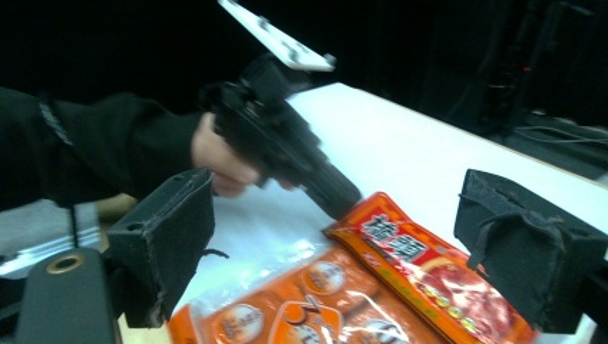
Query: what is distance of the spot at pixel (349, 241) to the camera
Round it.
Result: Roughly 0.32 metres
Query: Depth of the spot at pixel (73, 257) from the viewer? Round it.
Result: Roughly 0.06 metres
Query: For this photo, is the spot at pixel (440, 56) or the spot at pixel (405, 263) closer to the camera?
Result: The spot at pixel (405, 263)
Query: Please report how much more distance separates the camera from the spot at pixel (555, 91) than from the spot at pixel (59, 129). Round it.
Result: Roughly 1.53 metres
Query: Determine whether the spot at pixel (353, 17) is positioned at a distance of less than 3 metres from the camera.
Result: Yes
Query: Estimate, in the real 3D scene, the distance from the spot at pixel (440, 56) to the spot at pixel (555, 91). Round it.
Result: Roughly 0.92 metres
